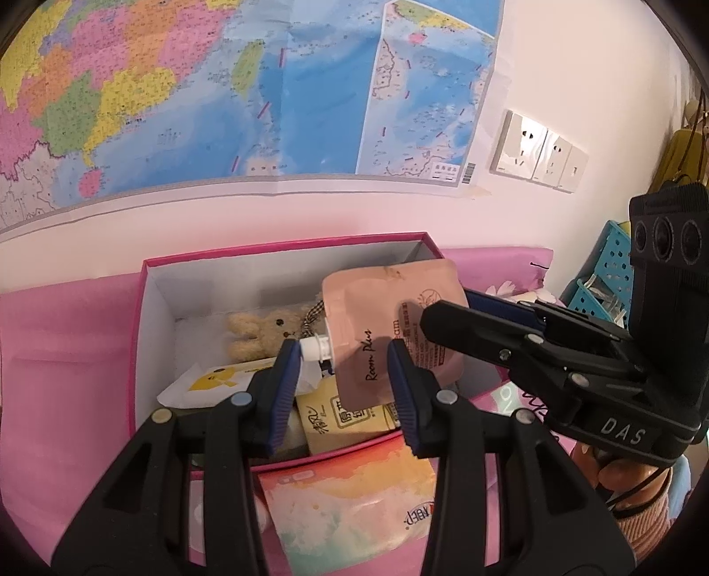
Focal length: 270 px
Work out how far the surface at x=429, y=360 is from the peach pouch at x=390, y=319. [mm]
30 mm
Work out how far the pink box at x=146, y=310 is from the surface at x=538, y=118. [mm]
486 mm
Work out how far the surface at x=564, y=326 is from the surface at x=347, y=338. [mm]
119 mm
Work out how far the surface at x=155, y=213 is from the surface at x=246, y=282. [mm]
120 mm
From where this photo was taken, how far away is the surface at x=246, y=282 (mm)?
253 mm
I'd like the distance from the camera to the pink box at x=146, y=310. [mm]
185 mm
